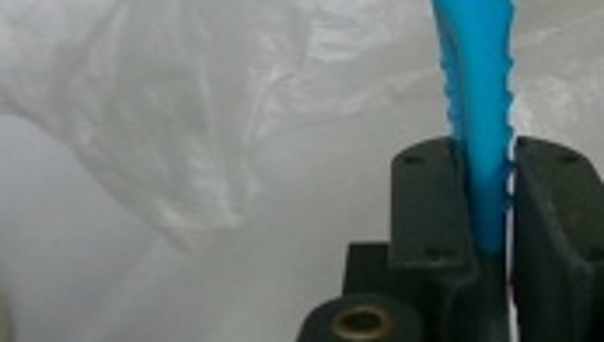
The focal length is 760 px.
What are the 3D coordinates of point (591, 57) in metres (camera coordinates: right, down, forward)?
(0.095, -0.037, 0.236)

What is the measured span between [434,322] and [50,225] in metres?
0.18

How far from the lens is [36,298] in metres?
0.23

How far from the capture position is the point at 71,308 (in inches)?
8.82

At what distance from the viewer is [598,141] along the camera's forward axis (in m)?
0.22

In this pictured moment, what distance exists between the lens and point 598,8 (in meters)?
0.24

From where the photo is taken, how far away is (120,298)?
0.22 meters

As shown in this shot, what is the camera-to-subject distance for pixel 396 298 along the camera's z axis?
0.08 meters

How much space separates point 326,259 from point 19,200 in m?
0.10

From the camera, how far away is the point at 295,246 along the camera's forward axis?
8.78 inches

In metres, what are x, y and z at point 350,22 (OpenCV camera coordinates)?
(0.017, -0.050, 0.255)

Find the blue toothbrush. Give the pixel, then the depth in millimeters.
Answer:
(462, 61), 87 millimeters

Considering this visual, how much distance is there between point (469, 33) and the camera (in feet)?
0.28

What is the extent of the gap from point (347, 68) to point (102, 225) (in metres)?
0.09
